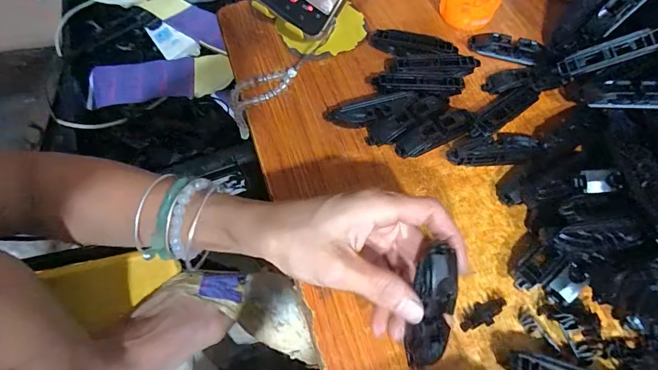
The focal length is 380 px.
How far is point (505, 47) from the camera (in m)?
0.366
